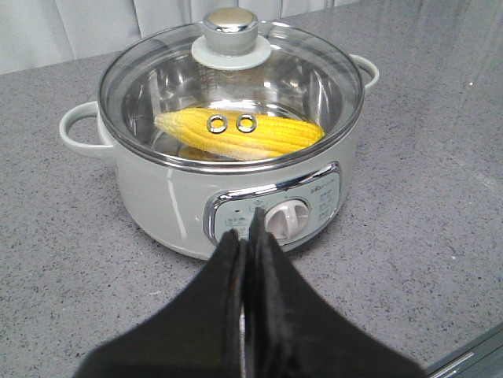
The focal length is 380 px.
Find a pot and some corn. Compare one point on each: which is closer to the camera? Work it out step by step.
Pot: at (228, 62), depth ≈ 31.6 cm
Corn: at (278, 135), depth ≈ 36.6 cm
Comparison: 31.6 < 36.6
Closer: pot
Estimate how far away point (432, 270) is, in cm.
36.8
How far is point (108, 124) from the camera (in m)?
0.305
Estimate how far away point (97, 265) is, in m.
0.373
